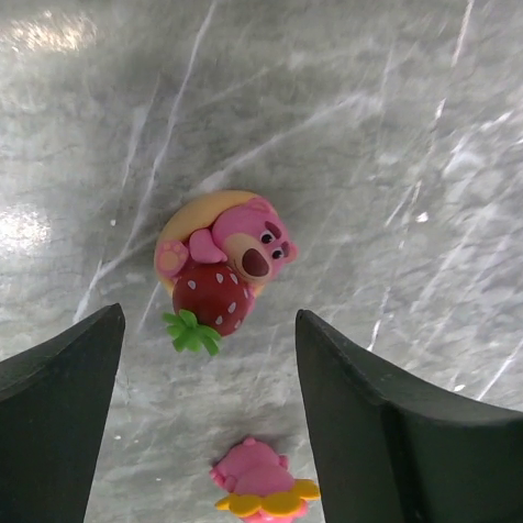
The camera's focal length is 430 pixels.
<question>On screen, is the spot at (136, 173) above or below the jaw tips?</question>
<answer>The spot at (136, 173) appears above the jaw tips in the 2D image.</answer>
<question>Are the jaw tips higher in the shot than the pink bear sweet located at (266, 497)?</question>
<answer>Yes.</answer>
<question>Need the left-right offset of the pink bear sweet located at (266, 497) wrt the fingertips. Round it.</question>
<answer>Looks like 0.03 m to the right.</answer>
